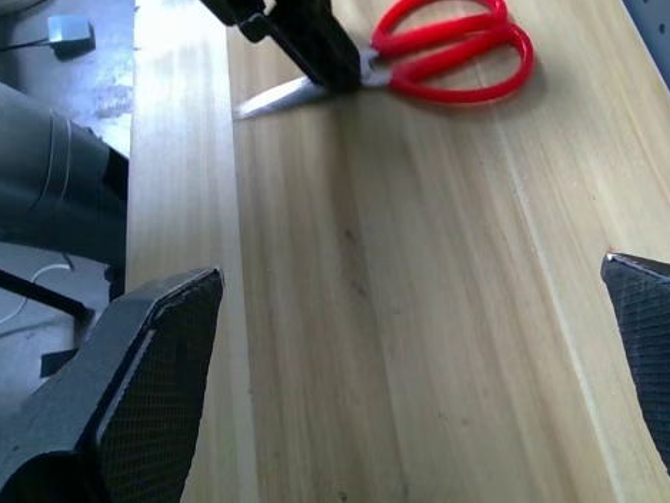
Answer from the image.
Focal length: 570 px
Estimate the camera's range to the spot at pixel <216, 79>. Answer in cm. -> Approximately 31.3 cm.
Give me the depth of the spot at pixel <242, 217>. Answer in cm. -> The camera is 27.4 cm from the spot at pixel <242, 217>.
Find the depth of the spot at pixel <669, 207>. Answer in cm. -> About 26.3 cm from the camera.
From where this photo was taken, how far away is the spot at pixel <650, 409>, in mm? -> The camera is 87 mm from the spot at pixel <650, 409>.
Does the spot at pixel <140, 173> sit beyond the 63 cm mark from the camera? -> No
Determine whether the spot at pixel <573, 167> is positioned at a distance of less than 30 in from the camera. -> Yes
